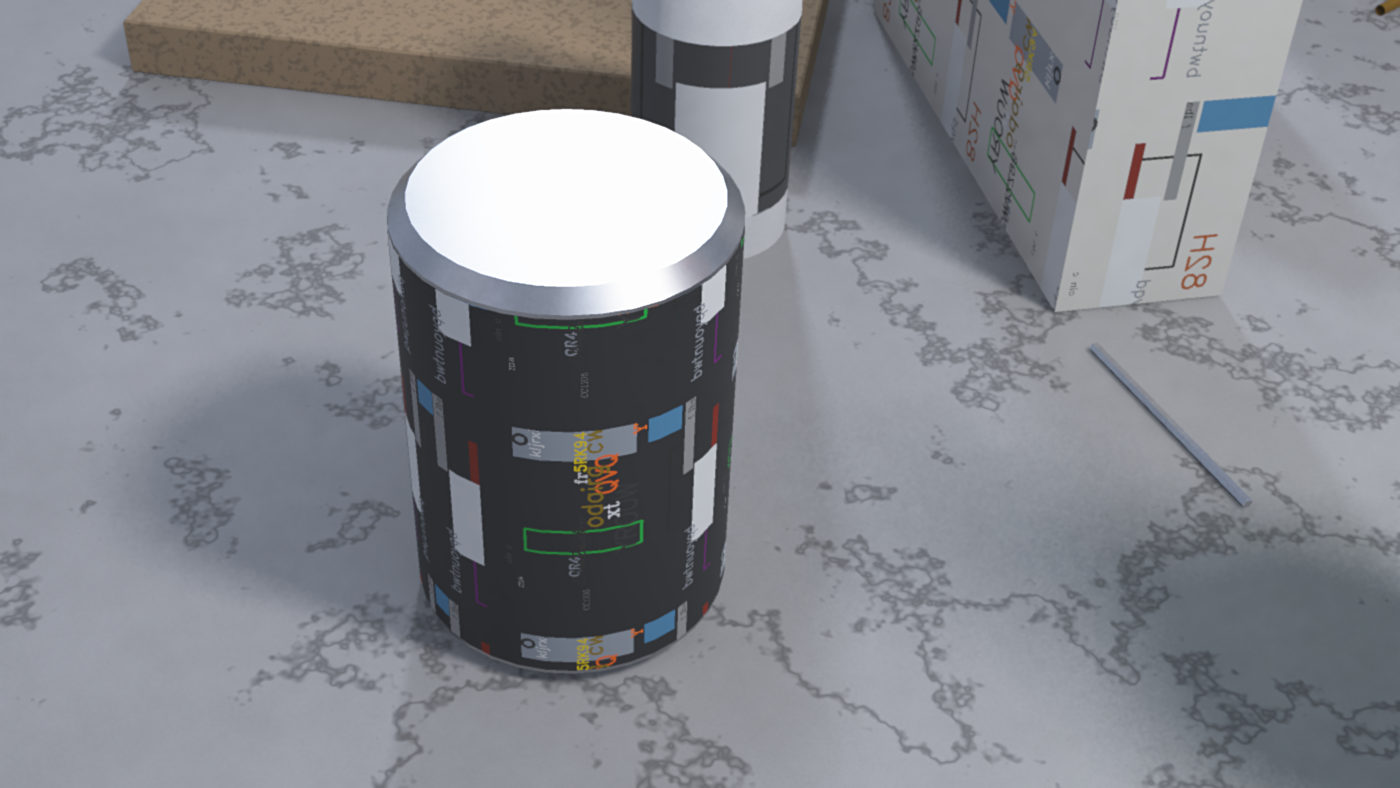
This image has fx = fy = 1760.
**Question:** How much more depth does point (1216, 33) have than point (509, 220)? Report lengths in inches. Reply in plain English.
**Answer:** Point (1216, 33) is farther from the camera than point (509, 220) by 4.6 inches.

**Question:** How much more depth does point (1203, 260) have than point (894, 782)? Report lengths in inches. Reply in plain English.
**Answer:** Point (1203, 260) is farther from the camera than point (894, 782) by 5.3 inches.

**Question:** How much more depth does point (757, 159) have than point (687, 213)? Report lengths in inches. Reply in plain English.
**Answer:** Point (757, 159) is farther from the camera than point (687, 213) by 6.2 inches.

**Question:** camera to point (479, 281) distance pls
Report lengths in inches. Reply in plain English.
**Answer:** The estimated depth of point (479, 281) from the camera is 13.3 inches.

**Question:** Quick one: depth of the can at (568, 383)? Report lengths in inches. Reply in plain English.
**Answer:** The camera is separated from the can at (568, 383) by 13.6 inches.

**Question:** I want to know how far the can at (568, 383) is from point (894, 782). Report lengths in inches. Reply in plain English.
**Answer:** The can at (568, 383) and point (894, 782) are 4.6 inches apart.

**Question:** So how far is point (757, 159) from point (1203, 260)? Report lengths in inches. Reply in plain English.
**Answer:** The segment joining point (757, 159) and point (1203, 260) has a length of 5.3 inches.

